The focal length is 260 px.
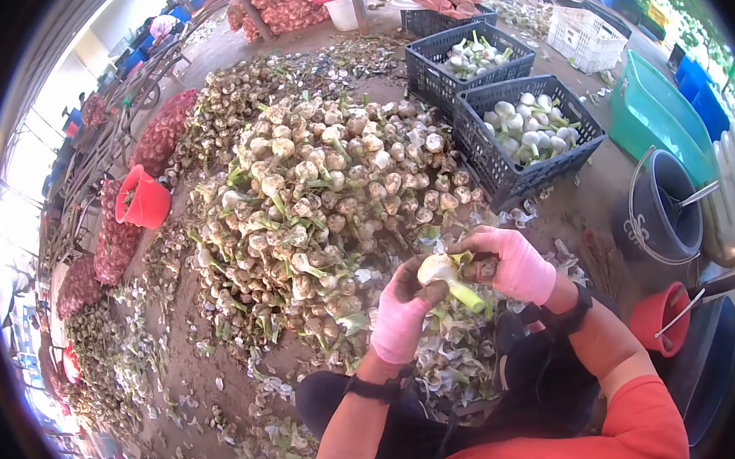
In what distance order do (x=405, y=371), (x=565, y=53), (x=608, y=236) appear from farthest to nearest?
(x=565, y=53) > (x=608, y=236) > (x=405, y=371)

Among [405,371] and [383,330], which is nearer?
[383,330]

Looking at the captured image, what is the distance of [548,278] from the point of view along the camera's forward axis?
233 millimetres

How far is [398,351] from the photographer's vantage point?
27.5cm

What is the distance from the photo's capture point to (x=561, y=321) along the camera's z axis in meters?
0.239

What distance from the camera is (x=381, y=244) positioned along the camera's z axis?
750 mm

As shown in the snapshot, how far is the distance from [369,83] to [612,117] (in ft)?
3.865

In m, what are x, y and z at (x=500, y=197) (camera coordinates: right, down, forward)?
(0.370, -0.091, 0.646)

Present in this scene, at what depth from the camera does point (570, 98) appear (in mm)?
560

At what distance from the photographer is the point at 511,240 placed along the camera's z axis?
10.00 inches

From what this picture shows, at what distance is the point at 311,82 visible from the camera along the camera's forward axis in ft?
3.371

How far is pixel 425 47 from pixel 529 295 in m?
0.907

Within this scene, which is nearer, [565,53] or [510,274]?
[510,274]

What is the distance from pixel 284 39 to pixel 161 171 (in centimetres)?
112.8

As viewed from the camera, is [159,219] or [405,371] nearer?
[405,371]

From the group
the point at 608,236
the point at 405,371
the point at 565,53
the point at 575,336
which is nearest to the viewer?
the point at 575,336

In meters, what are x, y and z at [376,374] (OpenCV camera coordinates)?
(0.009, 0.175, 0.275)

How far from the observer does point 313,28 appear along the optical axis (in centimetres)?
125.9

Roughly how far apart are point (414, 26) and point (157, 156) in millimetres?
1510

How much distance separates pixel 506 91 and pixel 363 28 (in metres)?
0.900

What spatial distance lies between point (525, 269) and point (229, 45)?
2.395 m

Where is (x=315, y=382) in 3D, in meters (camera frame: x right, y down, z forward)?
(-0.084, 0.236, 0.340)

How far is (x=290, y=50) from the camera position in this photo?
1.204 meters
